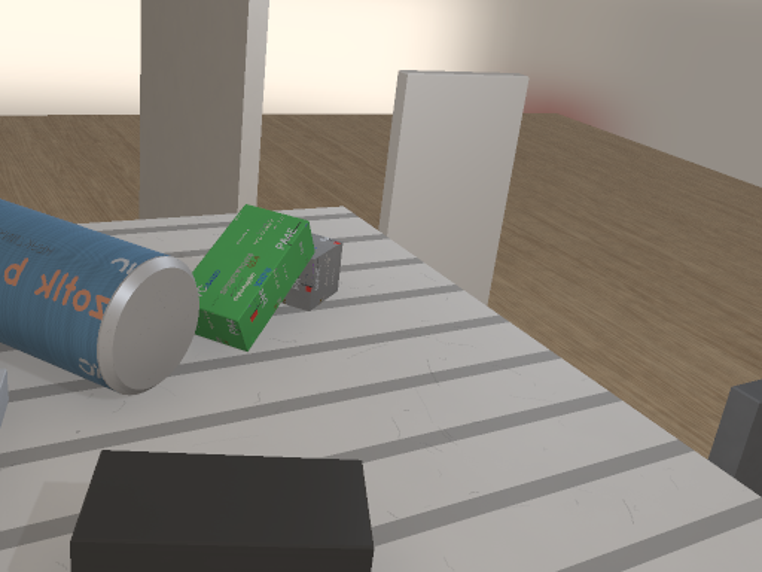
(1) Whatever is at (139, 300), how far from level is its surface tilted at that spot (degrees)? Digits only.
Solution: 89
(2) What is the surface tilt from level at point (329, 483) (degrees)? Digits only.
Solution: 0
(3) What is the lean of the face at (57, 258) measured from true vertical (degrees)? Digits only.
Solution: 57
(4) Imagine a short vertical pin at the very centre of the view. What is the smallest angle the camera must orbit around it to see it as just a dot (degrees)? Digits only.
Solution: 67
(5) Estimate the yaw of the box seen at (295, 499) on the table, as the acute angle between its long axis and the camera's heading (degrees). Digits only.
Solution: 81
